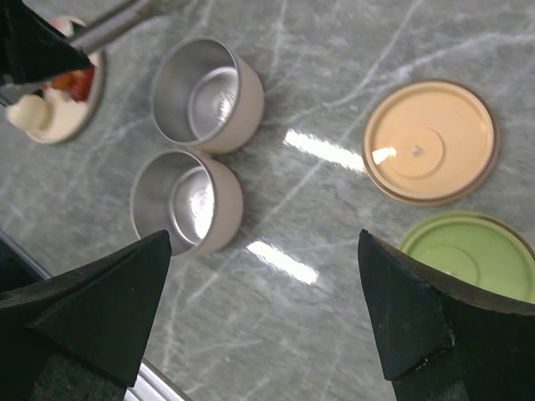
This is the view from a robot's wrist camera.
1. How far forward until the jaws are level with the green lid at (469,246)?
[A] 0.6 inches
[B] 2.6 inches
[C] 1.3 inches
B
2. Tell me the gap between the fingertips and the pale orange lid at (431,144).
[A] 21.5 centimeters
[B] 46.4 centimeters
A
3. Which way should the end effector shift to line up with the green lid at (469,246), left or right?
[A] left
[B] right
B
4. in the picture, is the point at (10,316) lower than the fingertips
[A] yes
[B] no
A
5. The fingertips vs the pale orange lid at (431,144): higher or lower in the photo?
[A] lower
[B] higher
A
